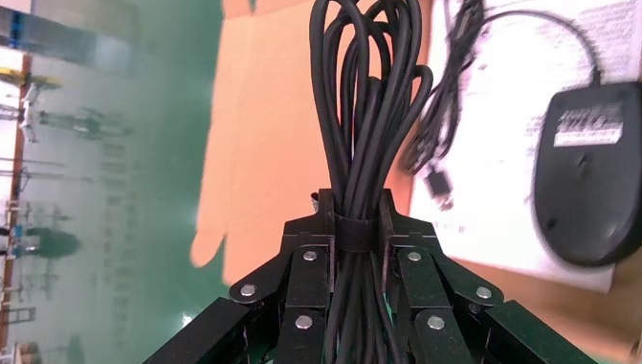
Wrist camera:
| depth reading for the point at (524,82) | 25 cm. |
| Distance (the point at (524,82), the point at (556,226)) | 9 cm. |
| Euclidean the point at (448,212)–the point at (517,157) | 6 cm. |
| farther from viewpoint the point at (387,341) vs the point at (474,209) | The point at (474,209). |
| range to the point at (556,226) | 22 cm. |
